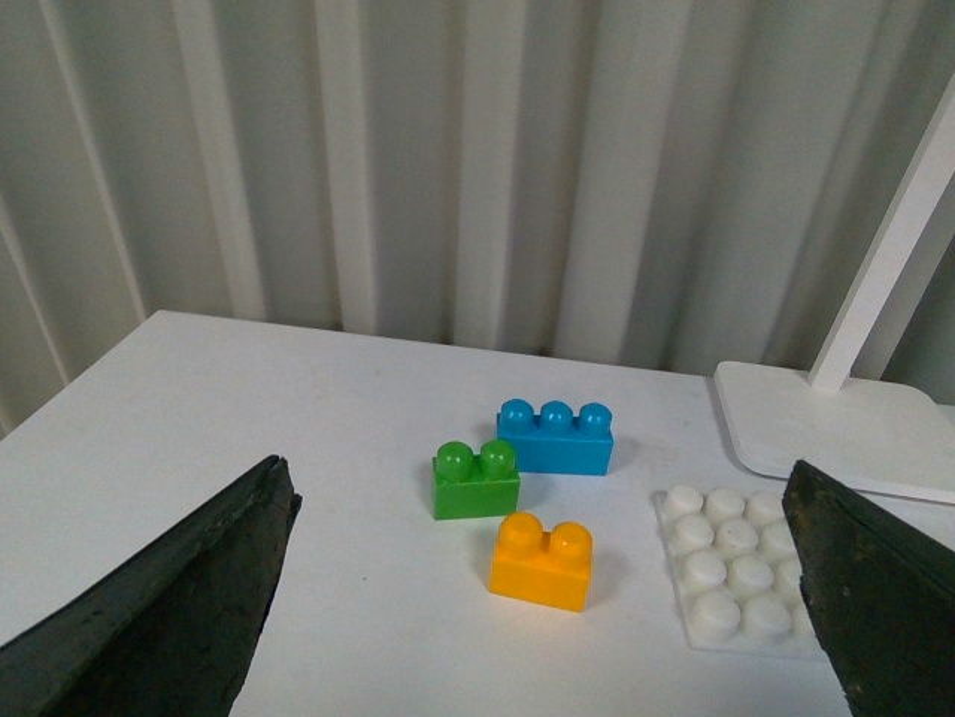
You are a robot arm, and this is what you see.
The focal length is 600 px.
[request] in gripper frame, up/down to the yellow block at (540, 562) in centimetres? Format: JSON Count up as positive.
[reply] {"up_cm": -23.4}
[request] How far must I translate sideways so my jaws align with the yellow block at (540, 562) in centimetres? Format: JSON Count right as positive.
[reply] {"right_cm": 3.2}
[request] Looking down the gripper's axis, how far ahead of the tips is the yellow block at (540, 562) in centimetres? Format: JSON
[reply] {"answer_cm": 19.0}
